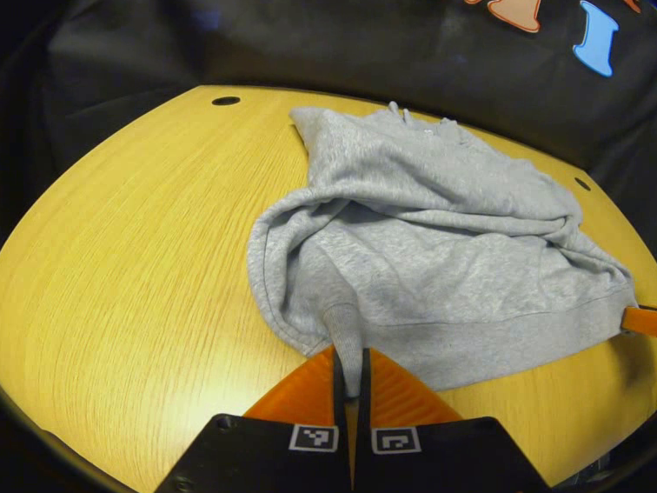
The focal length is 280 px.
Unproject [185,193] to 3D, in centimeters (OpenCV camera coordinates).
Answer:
(-14.3, -5.8, 24.6)

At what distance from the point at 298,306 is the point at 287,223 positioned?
0.243ft

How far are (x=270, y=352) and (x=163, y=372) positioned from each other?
0.240ft

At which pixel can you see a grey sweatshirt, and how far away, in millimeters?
(427, 259), 214 millimeters

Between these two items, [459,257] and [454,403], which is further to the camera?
[459,257]

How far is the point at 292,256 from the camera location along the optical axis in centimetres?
20.1

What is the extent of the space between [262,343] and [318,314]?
0.042 meters

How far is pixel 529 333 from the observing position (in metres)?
0.170

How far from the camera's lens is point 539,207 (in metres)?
0.252

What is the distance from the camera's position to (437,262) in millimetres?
212

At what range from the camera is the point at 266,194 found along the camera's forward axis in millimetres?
258

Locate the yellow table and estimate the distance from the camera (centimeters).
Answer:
(131,285), 17.0 centimeters

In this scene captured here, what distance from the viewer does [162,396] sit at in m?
0.123

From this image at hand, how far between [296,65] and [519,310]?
58.7cm

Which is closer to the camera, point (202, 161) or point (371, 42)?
point (202, 161)

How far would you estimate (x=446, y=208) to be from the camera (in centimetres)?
24.3

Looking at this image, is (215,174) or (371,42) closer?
(215,174)

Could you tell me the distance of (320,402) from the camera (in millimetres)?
92

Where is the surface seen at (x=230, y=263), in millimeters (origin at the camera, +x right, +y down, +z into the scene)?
(-73, 15, 199)
